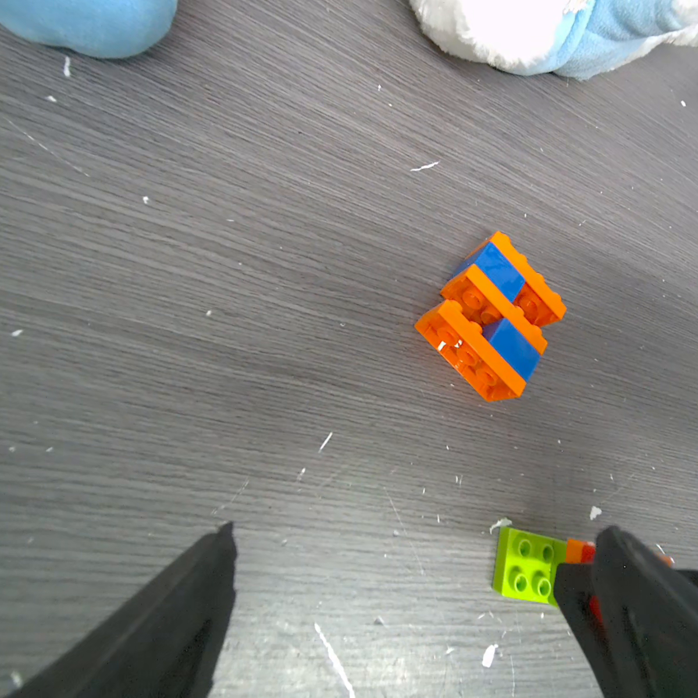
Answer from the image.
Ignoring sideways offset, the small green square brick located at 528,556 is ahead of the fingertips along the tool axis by 79 millimetres.
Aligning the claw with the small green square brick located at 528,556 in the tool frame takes 68 millimetres to the right and 109 millimetres down.
